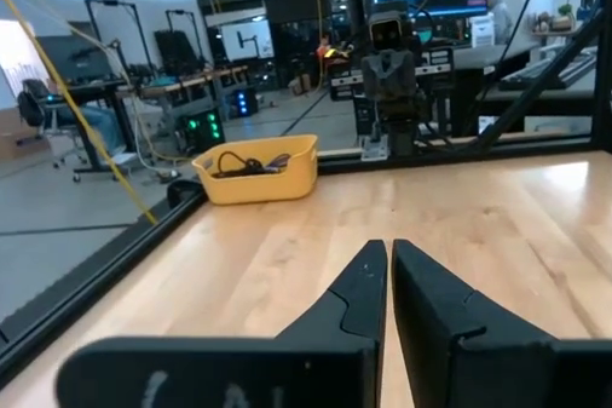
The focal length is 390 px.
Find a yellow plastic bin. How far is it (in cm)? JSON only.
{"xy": [290, 184], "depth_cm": 64.4}
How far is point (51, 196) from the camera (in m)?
3.80
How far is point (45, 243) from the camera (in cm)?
275.9
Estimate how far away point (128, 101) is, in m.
4.51
